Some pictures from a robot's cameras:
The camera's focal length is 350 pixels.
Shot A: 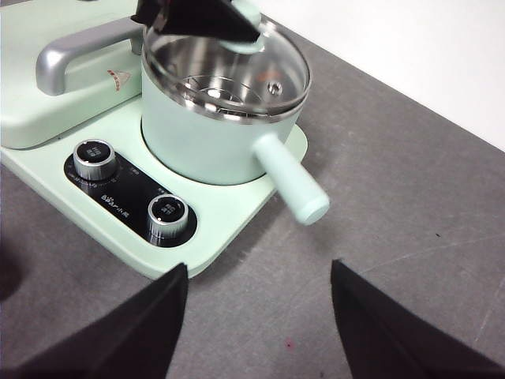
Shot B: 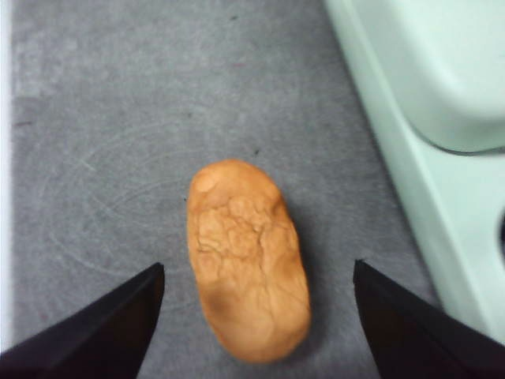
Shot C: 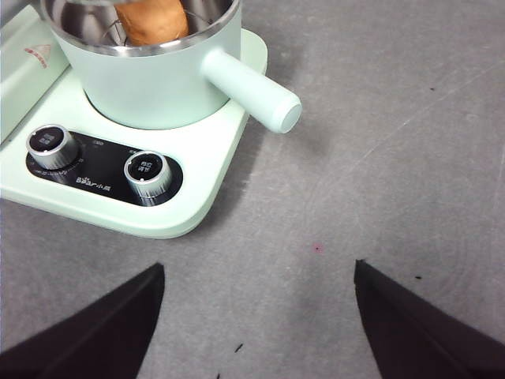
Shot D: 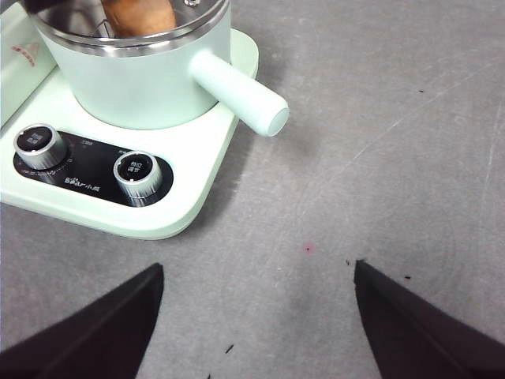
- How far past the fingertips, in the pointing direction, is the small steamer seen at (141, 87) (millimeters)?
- 183 millimeters
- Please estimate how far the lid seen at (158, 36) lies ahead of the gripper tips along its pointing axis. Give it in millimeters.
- 165 millimeters
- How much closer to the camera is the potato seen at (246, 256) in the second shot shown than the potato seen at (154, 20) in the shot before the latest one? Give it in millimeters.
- 143 millimeters
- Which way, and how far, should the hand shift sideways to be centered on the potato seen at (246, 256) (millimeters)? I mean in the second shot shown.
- 6 millimeters to the left
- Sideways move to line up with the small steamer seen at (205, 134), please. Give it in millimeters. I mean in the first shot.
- 45 millimeters to the left
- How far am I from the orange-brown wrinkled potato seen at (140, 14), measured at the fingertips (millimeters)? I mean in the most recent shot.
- 258 millimeters
